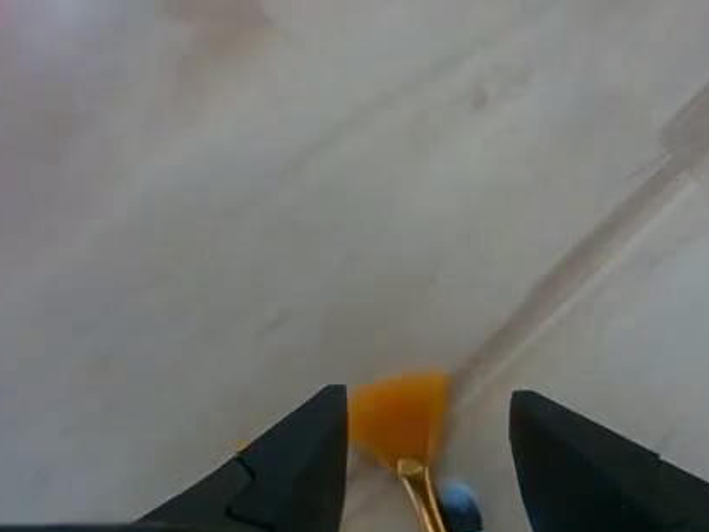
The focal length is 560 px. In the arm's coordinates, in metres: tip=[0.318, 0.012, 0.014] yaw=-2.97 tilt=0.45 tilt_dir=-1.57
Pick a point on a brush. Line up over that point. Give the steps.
Brush: at (460, 508)
Going straight down, the gripper lands at: (424, 408)
Error right in the picture ≈ 0.008 m
Error up in the picture ≈ -0.021 m
Picture right, in the arm's axes = (cos(yaw), sin(yaw)) = (cos(-2.97), sin(-2.97)) = (-0.985, -0.171)
Picture up, in the arm's axes = (-sin(yaw), cos(yaw)) = (0.171, -0.985)
Move = error right × picture right + error up × picture up = 0.008 × (-0.985, -0.171) + (-0.021) × (0.171, -0.985) = (-0.011, 0.019) m
Goal = tip + move = (0.318, 0.012) + (-0.011, 0.019) = (0.307, 0.031) m
Length of the move = √((-0.011)² + 0.019²) = 0.022 m
Lined up already (within 0.02 m)? 0.022 ≥ 0.02, so no
